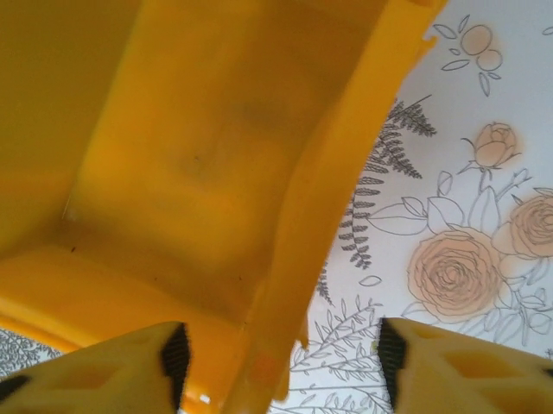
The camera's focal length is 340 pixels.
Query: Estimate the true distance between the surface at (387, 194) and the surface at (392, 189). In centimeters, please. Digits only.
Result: 0.3
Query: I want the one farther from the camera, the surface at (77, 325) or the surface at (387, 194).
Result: surface at (387, 194)
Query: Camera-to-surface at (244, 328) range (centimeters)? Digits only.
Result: 15.5
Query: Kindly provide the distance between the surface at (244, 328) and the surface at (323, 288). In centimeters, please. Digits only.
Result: 4.1
